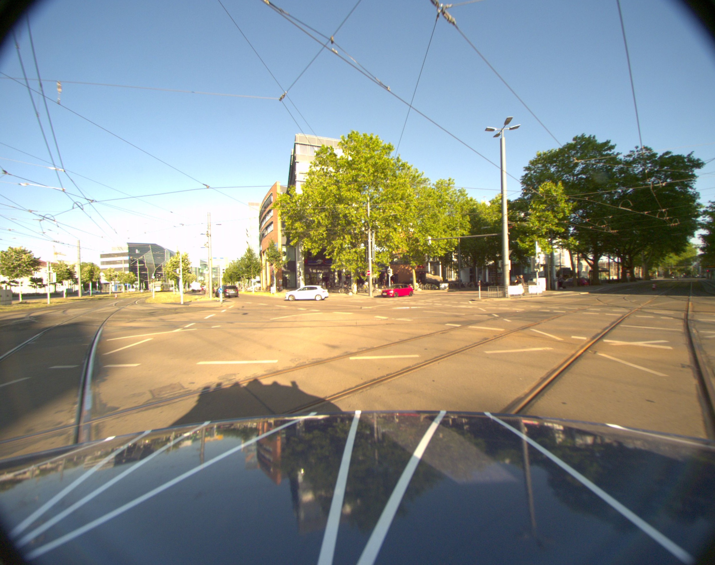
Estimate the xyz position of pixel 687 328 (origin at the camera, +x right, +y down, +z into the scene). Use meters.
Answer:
(10.56, 1.40, 8.07)

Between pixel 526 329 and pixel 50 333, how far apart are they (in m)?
17.5

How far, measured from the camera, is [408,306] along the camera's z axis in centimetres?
1690

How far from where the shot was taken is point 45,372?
5201 mm

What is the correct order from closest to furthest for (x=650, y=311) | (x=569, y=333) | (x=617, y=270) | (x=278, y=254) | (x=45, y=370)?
(x=45, y=370)
(x=569, y=333)
(x=650, y=311)
(x=278, y=254)
(x=617, y=270)

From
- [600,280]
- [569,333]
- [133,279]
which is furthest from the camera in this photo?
[133,279]

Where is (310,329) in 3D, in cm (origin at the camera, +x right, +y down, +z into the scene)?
(-177, 160, 911)

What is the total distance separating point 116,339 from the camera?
833 centimetres

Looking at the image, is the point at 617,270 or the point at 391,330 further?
the point at 617,270

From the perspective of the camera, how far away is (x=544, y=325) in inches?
359

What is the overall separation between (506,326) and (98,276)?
6456 centimetres

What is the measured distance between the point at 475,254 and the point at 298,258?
122 ft

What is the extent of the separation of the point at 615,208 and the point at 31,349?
5372cm

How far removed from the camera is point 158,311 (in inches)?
661

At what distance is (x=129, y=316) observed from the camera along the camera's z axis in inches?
559

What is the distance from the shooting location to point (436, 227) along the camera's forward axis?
114 ft

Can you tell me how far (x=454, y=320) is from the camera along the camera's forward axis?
10607 mm

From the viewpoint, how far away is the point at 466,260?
52447 millimetres

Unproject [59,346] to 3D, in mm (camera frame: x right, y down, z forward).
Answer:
(-8955, 1812, 7500)

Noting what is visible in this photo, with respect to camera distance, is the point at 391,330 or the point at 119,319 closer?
the point at 391,330

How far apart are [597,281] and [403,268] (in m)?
41.8

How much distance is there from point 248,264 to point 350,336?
1611 inches

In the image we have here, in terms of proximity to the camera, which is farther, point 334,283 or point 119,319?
point 334,283
